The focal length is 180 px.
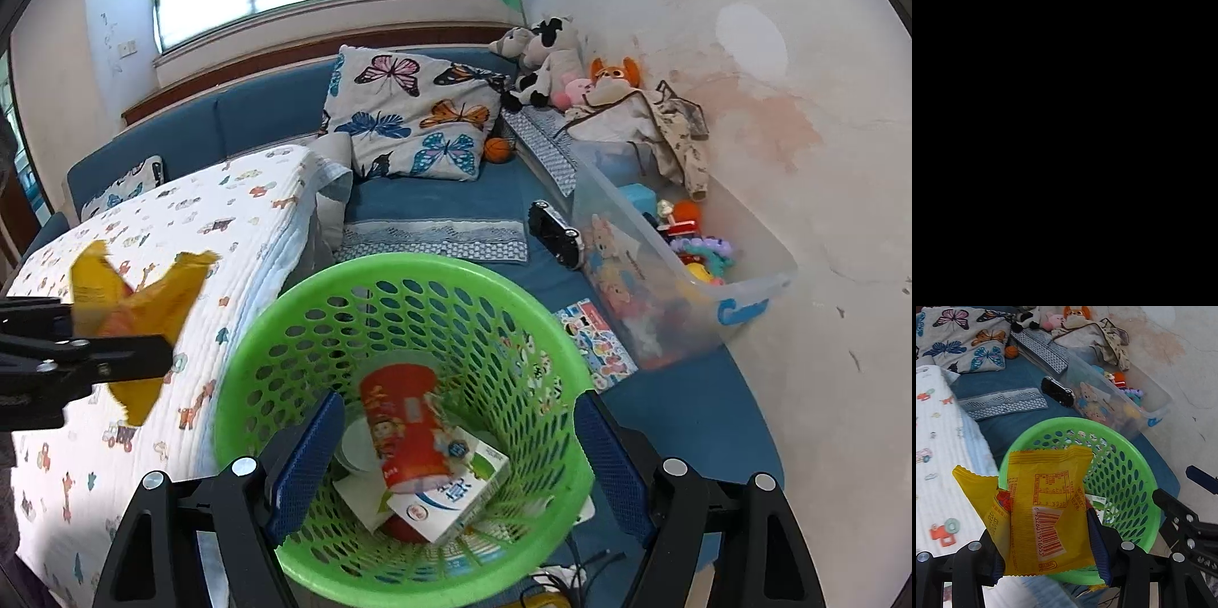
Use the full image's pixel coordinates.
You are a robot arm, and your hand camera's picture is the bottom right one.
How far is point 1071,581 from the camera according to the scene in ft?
0.597

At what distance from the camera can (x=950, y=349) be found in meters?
0.691

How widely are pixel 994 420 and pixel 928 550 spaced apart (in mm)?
587

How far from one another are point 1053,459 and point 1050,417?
63.4cm

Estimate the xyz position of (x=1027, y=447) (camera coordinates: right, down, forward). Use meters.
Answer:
(-0.061, -0.014, 0.273)

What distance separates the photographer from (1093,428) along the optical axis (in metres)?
0.330

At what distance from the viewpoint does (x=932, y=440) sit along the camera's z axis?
0.748ft

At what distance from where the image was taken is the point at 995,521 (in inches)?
2.91

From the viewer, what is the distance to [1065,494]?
0.110 meters

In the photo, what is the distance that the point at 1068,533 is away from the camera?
0.100 m

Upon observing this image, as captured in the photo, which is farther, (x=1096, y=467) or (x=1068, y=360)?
(x=1068, y=360)

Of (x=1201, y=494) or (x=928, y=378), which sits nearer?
(x=928, y=378)

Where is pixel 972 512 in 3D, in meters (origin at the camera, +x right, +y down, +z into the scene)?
(-0.116, 0.068, 0.193)

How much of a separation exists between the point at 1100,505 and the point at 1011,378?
31.07 inches

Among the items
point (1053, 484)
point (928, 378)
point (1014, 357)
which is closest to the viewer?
point (1053, 484)

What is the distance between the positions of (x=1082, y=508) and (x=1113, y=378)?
0.794 m

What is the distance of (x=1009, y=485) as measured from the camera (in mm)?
114
